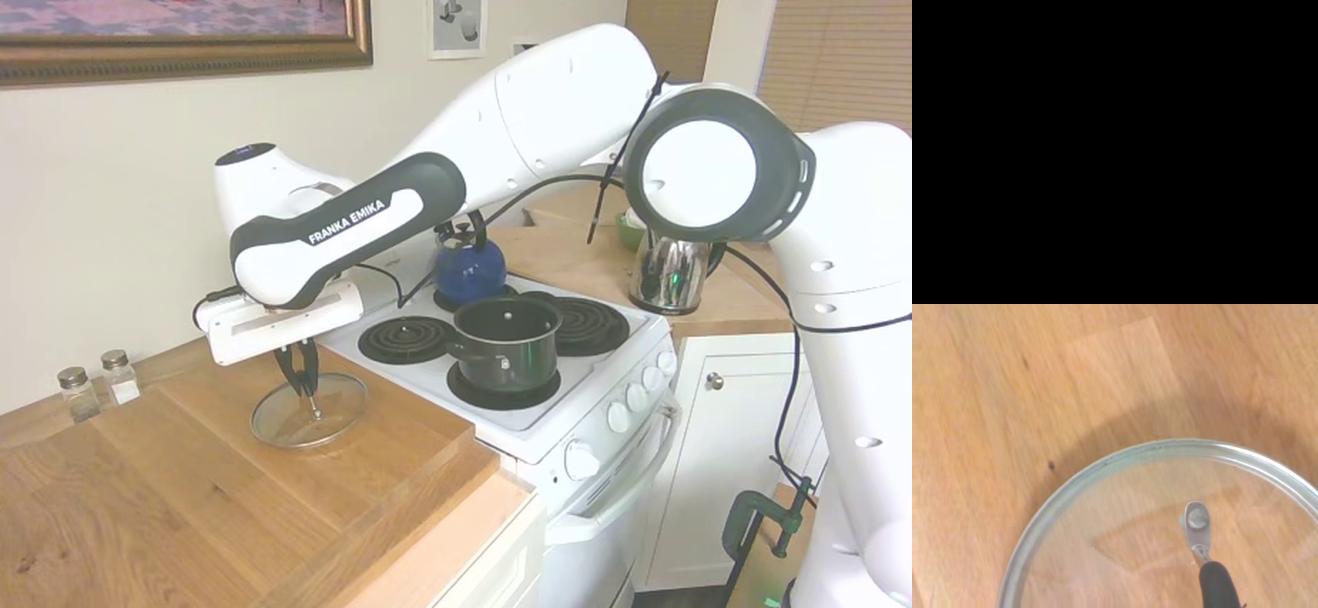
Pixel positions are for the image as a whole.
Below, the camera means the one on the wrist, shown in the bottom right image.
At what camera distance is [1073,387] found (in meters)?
0.241

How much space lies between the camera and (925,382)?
231 millimetres

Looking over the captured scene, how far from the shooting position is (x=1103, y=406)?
24.1 centimetres

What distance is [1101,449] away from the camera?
23.6 centimetres

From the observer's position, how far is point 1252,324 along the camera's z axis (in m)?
0.261

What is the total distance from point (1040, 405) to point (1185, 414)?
0.303ft

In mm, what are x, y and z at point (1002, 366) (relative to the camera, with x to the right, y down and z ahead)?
(-73, -57, 238)

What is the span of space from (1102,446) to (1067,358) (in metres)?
0.061

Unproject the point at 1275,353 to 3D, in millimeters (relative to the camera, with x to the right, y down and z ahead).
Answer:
(105, -71, 260)

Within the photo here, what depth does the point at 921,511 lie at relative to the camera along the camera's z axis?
0.219 metres

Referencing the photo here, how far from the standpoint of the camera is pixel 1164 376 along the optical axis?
0.248 metres

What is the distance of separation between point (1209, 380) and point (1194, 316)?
1.76 inches

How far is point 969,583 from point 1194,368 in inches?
7.46

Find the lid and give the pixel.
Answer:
(1121, 519)

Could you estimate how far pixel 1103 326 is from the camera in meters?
0.248
